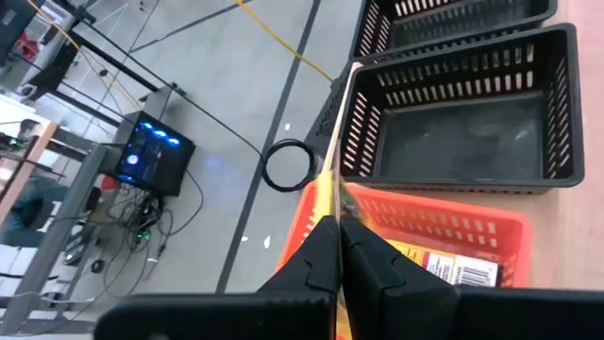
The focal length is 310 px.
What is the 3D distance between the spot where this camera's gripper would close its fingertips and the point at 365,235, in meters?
0.02

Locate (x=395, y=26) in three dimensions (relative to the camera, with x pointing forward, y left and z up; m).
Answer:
(0.345, -0.104, 0.166)

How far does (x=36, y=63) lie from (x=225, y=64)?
1334 mm

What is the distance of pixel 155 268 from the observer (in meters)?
2.08

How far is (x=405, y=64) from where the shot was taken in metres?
0.25

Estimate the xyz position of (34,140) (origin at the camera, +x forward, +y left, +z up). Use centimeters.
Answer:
(182.2, 162.9, 19.9)

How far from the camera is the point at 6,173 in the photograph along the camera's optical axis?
5.787 feet

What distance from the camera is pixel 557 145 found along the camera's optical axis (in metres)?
0.19

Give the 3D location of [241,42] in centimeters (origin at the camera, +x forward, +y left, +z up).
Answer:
(268.0, 55.8, 114.7)

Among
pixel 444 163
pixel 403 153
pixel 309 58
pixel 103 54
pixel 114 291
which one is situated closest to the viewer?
pixel 444 163

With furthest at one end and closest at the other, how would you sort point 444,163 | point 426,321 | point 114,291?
point 114,291
point 444,163
point 426,321

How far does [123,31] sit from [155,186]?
394.5cm

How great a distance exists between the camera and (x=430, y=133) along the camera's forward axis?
0.895 feet

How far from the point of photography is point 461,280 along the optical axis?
0.632ft

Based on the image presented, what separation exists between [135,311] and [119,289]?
8.782 feet

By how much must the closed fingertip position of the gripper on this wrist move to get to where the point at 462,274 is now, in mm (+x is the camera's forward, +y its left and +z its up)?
(84, -91, -45)

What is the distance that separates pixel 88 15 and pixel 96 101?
82.3 cm

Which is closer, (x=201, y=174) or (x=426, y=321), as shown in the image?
(x=426, y=321)

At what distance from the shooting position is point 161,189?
218.9cm

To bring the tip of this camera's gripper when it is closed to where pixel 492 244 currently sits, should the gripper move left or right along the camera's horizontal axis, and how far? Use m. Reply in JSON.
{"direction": "right", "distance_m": 0.112}

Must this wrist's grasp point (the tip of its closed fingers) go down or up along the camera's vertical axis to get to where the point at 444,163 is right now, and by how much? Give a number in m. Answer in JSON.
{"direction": "up", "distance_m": 0.027}

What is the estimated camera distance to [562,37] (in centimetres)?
19.2

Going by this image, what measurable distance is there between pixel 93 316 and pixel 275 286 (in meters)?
2.85

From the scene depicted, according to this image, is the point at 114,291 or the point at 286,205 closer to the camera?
the point at 286,205

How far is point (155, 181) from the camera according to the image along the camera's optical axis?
214.9 cm

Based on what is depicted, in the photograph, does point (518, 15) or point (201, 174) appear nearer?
point (518, 15)

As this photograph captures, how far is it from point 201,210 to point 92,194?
88.0cm
